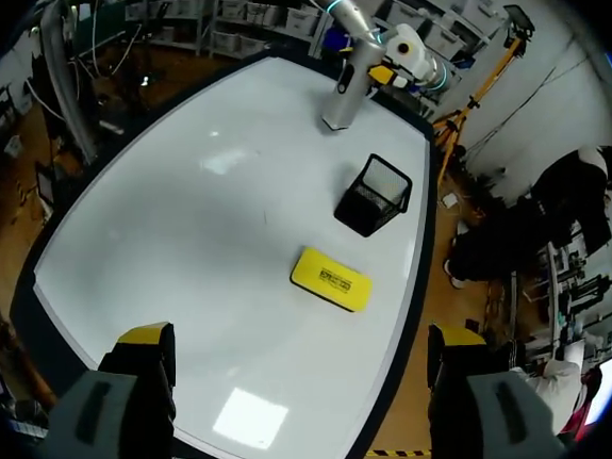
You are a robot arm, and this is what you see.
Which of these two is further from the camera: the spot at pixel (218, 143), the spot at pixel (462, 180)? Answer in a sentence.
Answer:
The spot at pixel (462, 180) is further away.
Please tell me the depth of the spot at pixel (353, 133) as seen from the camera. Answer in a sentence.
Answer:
Its depth is about 483 mm.
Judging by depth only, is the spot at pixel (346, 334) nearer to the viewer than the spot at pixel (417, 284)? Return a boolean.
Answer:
True
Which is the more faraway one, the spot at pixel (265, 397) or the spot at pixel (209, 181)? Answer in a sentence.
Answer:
The spot at pixel (209, 181) is the more distant one.
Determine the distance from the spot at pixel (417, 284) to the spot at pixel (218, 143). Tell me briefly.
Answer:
Around 438 mm.
